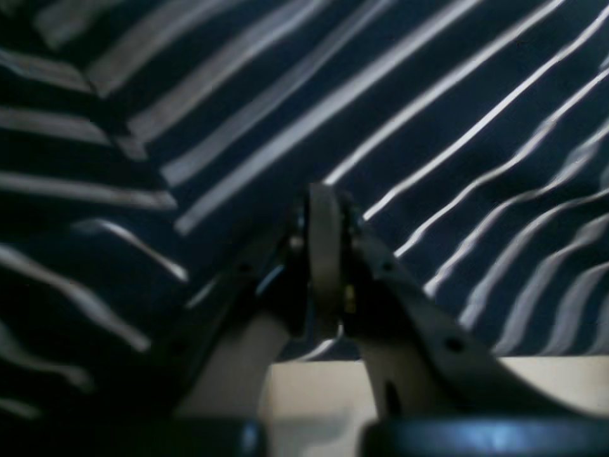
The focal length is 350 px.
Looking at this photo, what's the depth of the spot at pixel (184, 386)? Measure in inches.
That's 2.1 inches.

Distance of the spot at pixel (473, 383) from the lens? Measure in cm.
It's roughly 5.3 centimetres from the lens.

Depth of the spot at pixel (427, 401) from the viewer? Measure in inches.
The depth is 2.3 inches.

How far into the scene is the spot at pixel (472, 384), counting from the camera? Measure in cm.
It's about 5.2 centimetres away.

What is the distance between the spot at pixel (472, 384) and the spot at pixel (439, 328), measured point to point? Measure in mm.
roughly 13 millimetres

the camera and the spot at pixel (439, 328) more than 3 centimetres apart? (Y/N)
Y

